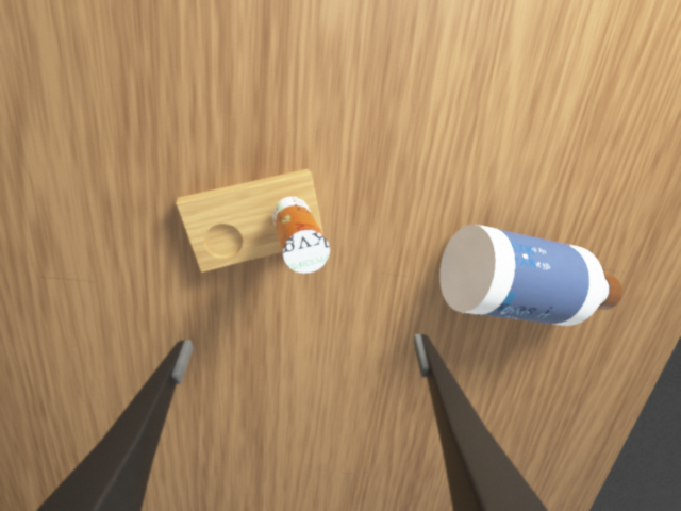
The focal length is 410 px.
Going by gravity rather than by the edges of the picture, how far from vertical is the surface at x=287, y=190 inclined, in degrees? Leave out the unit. 90
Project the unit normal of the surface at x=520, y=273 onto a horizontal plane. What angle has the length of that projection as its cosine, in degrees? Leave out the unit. 65
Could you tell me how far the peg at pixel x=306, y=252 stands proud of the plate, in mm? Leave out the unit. 60
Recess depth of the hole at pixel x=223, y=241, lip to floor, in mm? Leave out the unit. 4
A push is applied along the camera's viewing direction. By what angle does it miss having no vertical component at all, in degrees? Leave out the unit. 62
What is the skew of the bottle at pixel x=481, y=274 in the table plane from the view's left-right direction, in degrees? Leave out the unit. 16
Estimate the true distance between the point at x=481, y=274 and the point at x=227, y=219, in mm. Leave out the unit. 173
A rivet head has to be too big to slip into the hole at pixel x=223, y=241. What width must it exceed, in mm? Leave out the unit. 24
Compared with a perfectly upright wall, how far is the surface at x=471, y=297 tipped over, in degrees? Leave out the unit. 0
